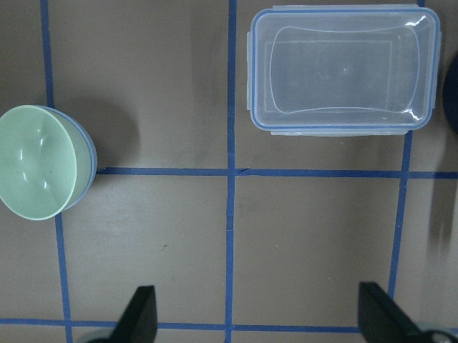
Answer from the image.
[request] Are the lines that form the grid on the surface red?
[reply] No, the lines are blue.
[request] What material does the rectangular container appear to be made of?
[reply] The rectangular container appears to be made of translucent plastic.
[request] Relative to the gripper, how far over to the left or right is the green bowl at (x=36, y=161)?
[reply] 273 mm to the left.
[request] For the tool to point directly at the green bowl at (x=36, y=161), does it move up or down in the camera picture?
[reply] Up.
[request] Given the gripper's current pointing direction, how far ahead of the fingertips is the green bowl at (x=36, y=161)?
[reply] 289 mm.
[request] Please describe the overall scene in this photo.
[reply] The photo shows a brownish-grey surface marked with a grid of blue lines, viewed from above. A pale green, round, open vessel rests on the left, and a clear rectangular container with a bluish rim lies at the upper right. Part of a dark object is visible at the right edge, and dark gripper fingers appear along the bottom.
